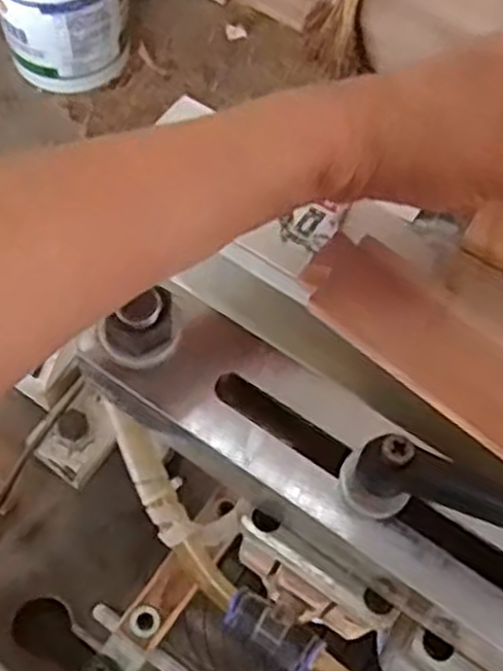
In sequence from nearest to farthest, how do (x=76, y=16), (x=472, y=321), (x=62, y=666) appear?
1. (x=472, y=321)
2. (x=62, y=666)
3. (x=76, y=16)

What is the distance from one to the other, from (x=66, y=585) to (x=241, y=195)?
305mm

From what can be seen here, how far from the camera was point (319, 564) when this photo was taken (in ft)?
1.169

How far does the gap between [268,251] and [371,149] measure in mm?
94

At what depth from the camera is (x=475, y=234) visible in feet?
1.220

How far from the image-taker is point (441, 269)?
0.379 meters

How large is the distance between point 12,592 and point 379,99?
0.362 metres

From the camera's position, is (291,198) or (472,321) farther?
(472,321)

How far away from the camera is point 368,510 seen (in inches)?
13.09

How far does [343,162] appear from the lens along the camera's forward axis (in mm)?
295

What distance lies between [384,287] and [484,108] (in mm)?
85

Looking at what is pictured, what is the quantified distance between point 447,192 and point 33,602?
345mm

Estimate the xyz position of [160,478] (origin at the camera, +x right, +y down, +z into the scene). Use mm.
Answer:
(-47, 75, 411)

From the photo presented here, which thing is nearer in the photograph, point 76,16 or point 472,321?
point 472,321

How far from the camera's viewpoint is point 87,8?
1.519 m

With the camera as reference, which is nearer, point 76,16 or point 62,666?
point 62,666

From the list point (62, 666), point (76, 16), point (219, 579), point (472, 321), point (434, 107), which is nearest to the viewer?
point (434, 107)

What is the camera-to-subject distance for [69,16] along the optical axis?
1.509 metres

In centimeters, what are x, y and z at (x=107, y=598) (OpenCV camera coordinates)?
(-8.9, 16.3, 48.2)

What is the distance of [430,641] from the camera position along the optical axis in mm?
349

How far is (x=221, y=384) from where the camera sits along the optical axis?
35.7cm

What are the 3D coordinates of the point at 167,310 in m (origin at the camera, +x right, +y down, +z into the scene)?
(-0.038, -0.011, 0.351)

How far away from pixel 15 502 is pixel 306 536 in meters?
0.227
